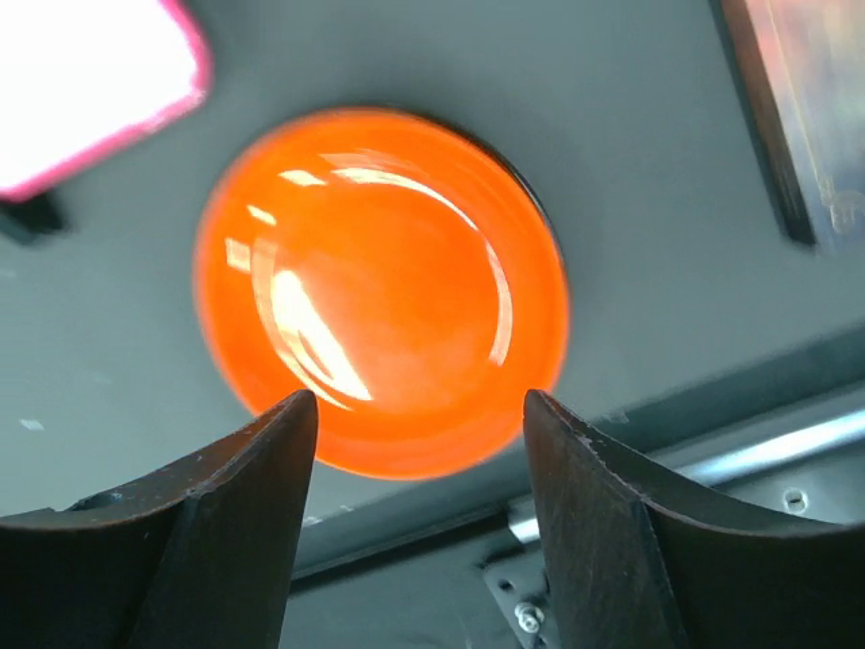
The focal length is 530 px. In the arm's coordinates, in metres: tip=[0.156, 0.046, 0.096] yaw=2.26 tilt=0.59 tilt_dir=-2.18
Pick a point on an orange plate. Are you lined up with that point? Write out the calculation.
Orange plate: pixel (380, 284)
Spot straight below the gripper: (455, 319)
Gap right in the image ≈ -0.033 m
Gap up in the image ≈ 0.013 m
Image right, in the arm's axes = (cos(yaw), sin(yaw)) = (cos(2.26), sin(2.26)) = (-0.636, 0.772)
Image up, in the arm's axes = (-sin(yaw), cos(yaw)) = (-0.772, -0.636)
Move = gap right × image right + gap up × image up = -0.033 × (-0.636, 0.772) + 0.013 × (-0.772, -0.636) = (0.011, -0.034) m
Goal = tip + move = (0.156, 0.046) + (0.011, -0.034) = (0.167, 0.012) m
Distance to move = √(0.011² + (-0.034)²) = 0.036 m
Lined up (within 0.02 m)? 0.036 ≥ 0.02, so no
